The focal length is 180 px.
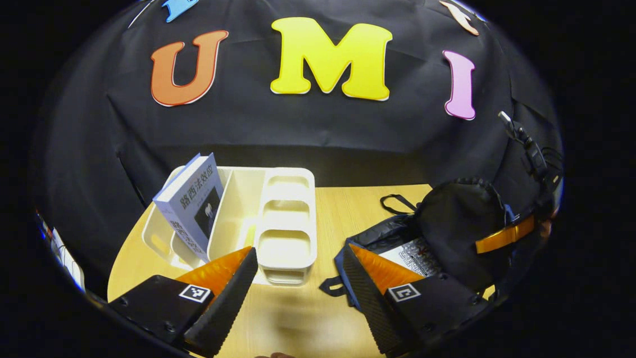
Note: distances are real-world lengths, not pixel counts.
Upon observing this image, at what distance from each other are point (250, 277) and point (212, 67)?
57.7 centimetres

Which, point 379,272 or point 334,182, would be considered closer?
point 379,272

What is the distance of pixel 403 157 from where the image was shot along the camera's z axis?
567mm

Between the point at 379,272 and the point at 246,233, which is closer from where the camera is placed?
the point at 379,272

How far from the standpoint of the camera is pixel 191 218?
0.764 ft

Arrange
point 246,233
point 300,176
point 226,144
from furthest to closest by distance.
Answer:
point 226,144 > point 246,233 > point 300,176

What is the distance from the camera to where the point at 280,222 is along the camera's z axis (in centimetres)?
28.2

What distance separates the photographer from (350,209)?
0.521 m

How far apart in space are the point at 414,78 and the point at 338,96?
0.872ft

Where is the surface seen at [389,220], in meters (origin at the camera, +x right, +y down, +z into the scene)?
(0.176, 0.115, 0.401)

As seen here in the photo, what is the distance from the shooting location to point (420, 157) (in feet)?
1.885

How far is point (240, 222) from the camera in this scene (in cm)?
41.9

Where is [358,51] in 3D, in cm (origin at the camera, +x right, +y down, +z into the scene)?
(12.2, -40.1, 36.6)

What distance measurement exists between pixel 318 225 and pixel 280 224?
0.205m

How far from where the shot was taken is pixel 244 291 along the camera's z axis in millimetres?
90

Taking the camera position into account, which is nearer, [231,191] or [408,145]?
[231,191]

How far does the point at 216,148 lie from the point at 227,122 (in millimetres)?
100

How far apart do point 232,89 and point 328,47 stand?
0.999 ft

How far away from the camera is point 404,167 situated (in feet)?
1.958

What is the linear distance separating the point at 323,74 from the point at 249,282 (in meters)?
0.516

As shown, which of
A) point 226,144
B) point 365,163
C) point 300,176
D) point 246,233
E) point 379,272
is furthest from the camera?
point 365,163

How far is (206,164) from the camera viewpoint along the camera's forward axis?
11.48 inches

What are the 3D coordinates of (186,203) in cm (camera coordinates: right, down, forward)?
(-20.4, 4.5, 22.2)
